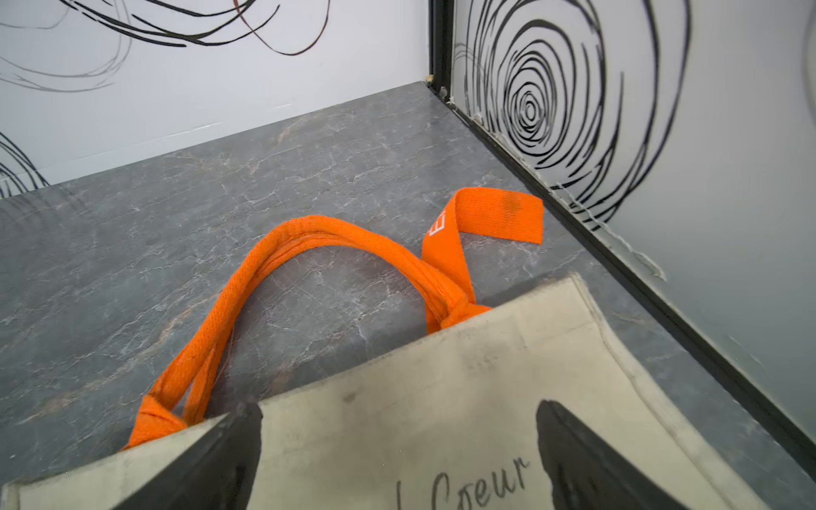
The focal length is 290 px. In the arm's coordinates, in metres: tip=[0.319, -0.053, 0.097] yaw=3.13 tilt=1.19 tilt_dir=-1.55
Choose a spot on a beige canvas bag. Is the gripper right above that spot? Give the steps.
Beige canvas bag: at (442, 375)
Spot straight below the gripper: (412, 455)
Gap right in the image ≈ 0.018 m
Gap up in the image ≈ 0.034 m
Image right, in the arm's axes = (cos(yaw), sin(yaw)) = (cos(3.13), sin(3.13)) = (-1.000, 0.012)
Image up, in the arm's axes = (-sin(yaw), cos(yaw)) = (-0.012, -1.000)
Move = gap right × image right + gap up × image up = 0.018 × (-1.000, 0.012) + 0.034 × (-0.012, -1.000) = (-0.018, -0.034) m
Goal = tip + move = (0.319, -0.053) + (-0.018, -0.034) = (0.301, -0.087) m
Distance to move = √((-0.018)² + (-0.034)²) = 0.038 m
Lined up (within 0.02 m)? 0.038 ≥ 0.02, so no
